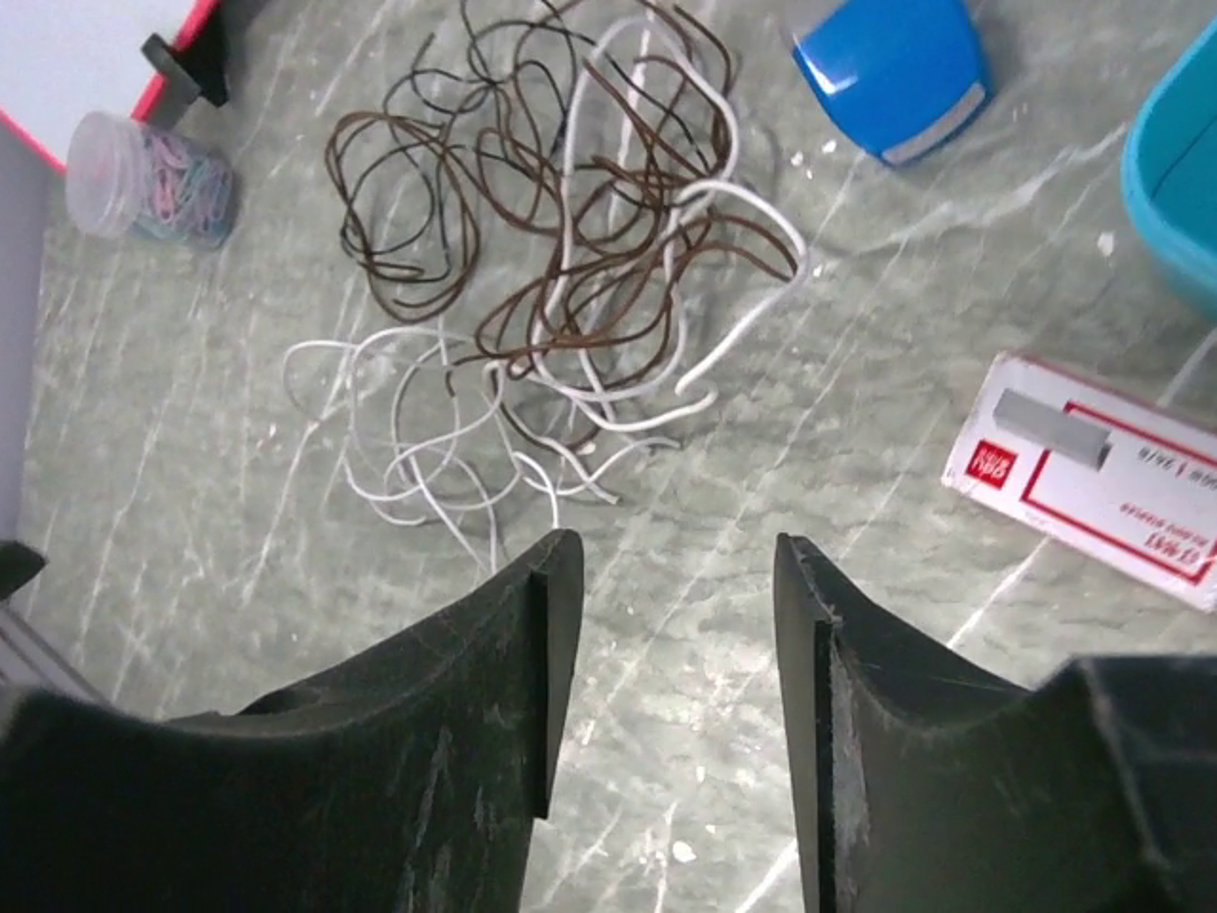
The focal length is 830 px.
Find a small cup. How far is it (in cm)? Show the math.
Location: (147, 179)
Endpoints: (145, 237), (156, 127)
Size in pixels = sqrt((156 - 145)^2 + (237 - 127)^2) = 111 px
Physical size ≈ 5.4 cm
Depth = focal length * physical size / size in pixels = 830 * 5.4 / 111 = 40.4 cm
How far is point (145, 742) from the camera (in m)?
0.039
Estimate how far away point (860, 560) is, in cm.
24.1
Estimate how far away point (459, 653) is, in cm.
8.8
